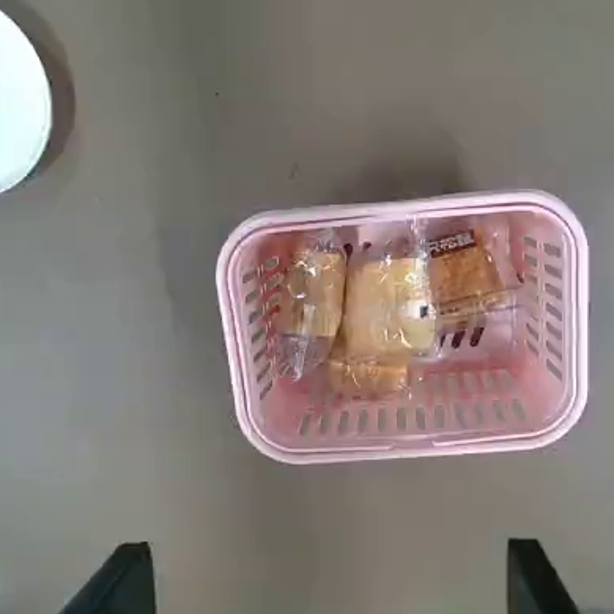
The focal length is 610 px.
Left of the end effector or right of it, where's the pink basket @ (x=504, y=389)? Right.
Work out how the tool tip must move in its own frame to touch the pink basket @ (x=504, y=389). Right by 13.2 cm, down by 4.7 cm and forward by 40.2 cm.
